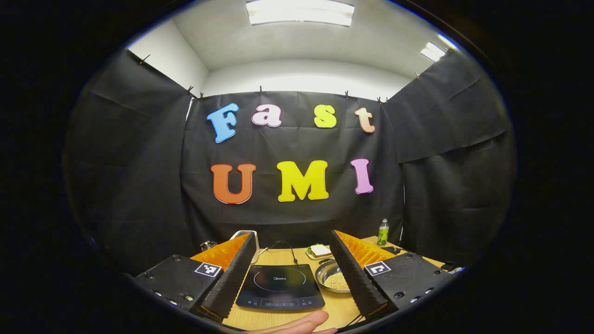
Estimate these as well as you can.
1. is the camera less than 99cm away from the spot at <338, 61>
No
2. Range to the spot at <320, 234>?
90.1cm
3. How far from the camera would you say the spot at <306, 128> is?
105.3cm
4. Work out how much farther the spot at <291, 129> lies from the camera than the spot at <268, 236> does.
18.1cm
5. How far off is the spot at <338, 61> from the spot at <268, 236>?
293.7cm
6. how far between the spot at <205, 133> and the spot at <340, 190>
108.7cm
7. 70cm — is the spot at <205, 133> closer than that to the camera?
No
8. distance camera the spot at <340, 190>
97.0cm
